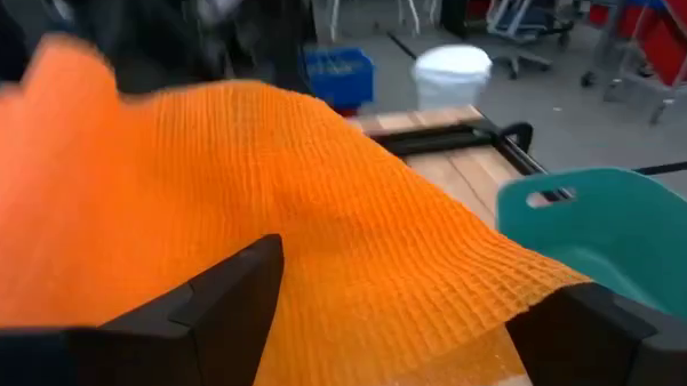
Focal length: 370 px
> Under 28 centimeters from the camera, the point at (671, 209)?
no
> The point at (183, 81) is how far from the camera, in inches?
7.3 inches
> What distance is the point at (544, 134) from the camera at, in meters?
2.360 meters
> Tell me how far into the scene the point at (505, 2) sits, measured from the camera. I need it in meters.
3.063 meters
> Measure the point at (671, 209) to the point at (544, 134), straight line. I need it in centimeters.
225.4 centimeters
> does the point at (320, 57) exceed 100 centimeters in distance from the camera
yes
